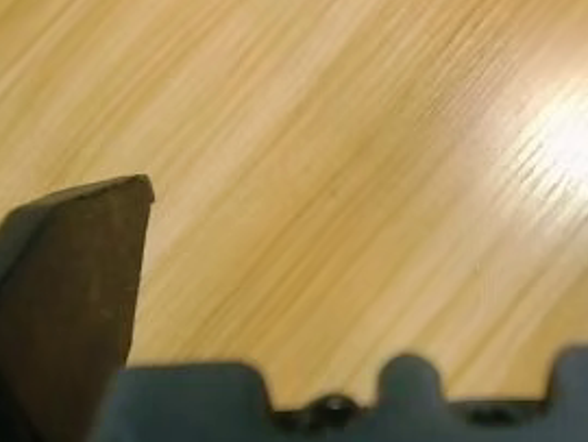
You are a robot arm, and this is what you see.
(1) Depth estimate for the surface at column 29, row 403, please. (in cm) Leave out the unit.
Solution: 8.6
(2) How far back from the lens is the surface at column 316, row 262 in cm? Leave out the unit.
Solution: 24.8
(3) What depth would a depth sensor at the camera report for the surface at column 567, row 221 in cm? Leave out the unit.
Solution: 24.0
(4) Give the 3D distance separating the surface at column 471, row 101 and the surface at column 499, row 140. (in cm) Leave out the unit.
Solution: 1.9
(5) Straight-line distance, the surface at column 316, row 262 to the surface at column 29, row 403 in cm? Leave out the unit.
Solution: 16.8
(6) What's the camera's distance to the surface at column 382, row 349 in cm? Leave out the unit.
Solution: 24.2
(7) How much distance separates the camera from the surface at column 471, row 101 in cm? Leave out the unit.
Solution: 24.9
